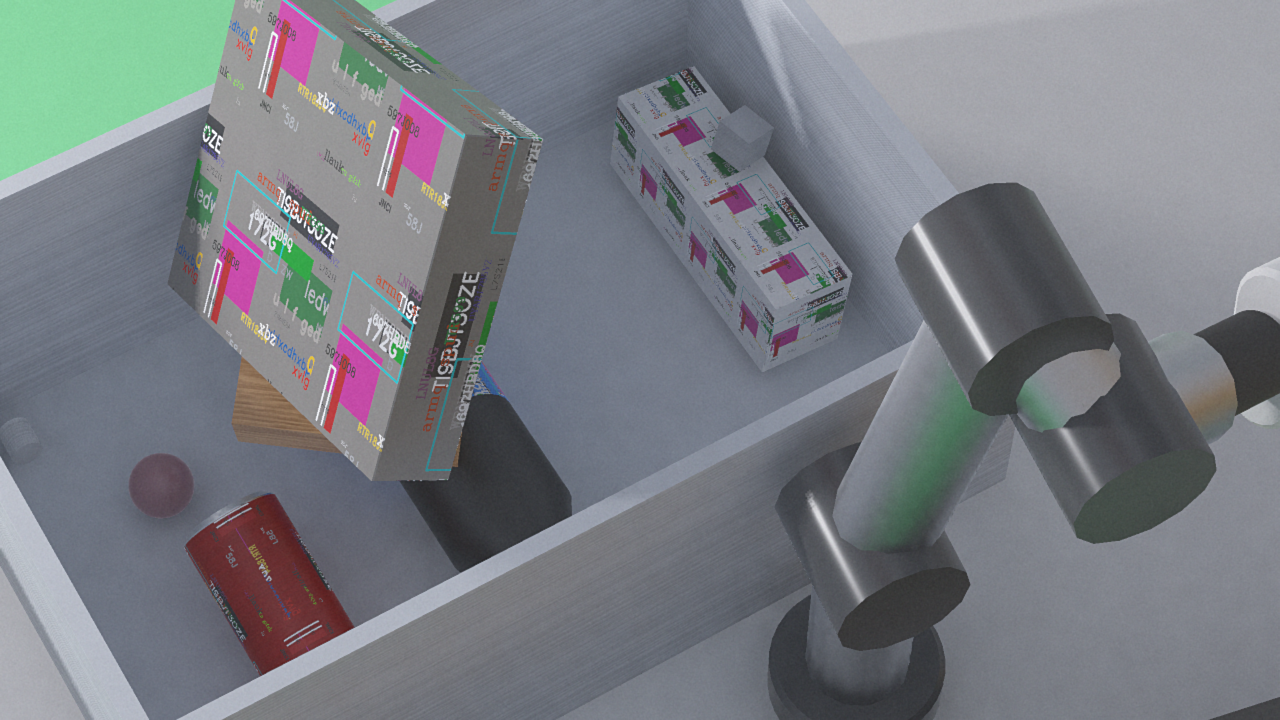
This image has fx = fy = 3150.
[request] Please estimate how far the point at (972, 454) lies from the ball at (161, 485). (in feet) Return JSON.
[reply] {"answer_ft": 1.9}
[request] Tell me the distance between the box at (729, 222) and the can at (265, 581). (in feet) Return JSON.
[reply] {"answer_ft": 1.3}
[request] 9 ft — is the box at (729, 222) closer than that to the camera? Return JSON.
[reply] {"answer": true}
[request] What's the as-the-crow-flies distance from the point at (619, 125) to the cube at (742, 138)? (in feet) Return JSON.
[reply] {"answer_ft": 0.4}
[request] Depth to the can at (265, 581), please. (in feet) Return JSON.
[reply] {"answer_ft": 6.4}
[request] Distance of the cube at (742, 138) from the lens? (in feet) Return JSON.
[reply] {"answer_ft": 6.9}
[request] Can you measure the point at (1106, 719) to the point at (1116, 166)? (in feet) Return JSON.
[reply] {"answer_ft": 1.4}
[request] depth of the ball at (161, 485)
(in feet) Return JSON.
[reply] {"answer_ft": 6.7}
